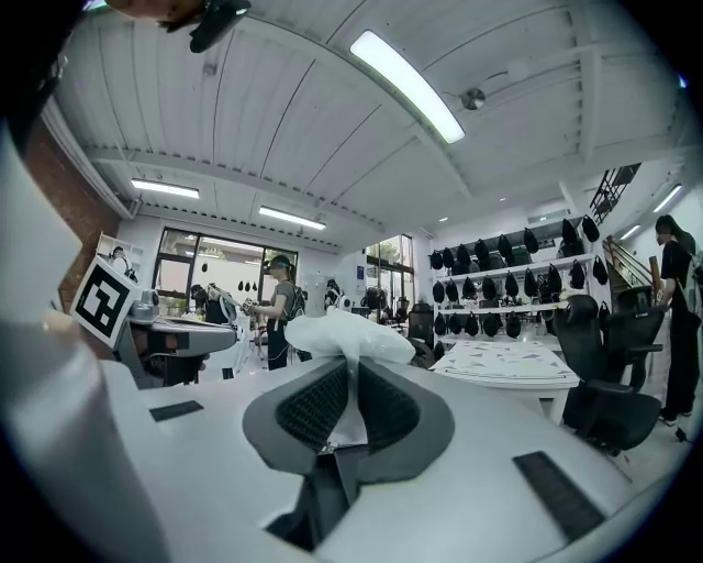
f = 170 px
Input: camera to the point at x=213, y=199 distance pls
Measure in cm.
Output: 245.5 centimeters
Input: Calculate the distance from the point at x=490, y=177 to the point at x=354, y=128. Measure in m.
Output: 2.053 meters
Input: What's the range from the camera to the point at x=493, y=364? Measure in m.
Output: 0.587 meters
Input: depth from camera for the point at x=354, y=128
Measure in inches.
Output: 56.2 inches
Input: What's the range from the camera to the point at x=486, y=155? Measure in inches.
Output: 58.7 inches
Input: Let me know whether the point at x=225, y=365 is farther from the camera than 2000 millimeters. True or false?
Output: false
